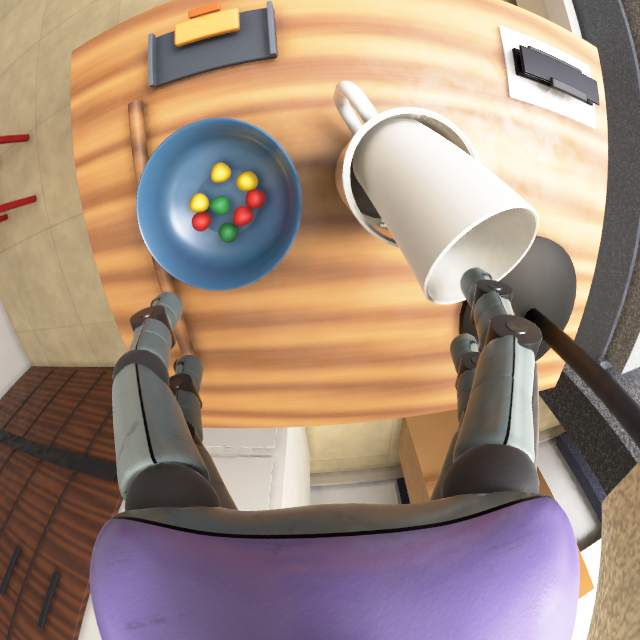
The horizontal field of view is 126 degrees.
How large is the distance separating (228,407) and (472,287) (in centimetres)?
34.3

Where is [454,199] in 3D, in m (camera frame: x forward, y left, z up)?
(0.101, -0.054, 0.048)

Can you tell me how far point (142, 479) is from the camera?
0.129ft

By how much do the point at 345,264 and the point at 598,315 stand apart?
984mm

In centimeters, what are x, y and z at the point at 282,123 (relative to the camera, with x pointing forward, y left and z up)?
(21.1, 3.3, 17.1)

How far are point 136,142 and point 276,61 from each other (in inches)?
5.76

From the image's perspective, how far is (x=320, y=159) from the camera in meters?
0.228

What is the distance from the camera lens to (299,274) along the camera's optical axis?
0.280 m

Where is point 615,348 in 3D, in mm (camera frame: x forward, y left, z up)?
(587, -960, -93)

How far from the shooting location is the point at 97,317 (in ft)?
3.880

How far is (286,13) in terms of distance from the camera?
155 millimetres

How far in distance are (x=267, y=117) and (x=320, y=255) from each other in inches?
5.50

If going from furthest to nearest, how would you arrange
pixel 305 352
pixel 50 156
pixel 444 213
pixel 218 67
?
pixel 50 156 → pixel 305 352 → pixel 218 67 → pixel 444 213

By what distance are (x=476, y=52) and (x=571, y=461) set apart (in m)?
2.389

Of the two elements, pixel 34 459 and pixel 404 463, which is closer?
pixel 34 459

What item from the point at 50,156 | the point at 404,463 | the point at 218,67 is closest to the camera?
the point at 218,67

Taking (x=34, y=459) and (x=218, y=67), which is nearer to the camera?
(x=218, y=67)

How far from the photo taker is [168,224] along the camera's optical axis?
230 mm

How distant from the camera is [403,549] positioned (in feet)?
0.081

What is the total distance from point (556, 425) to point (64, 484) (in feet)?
10.217

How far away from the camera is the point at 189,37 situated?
5.75 inches

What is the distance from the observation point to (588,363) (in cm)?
18.5
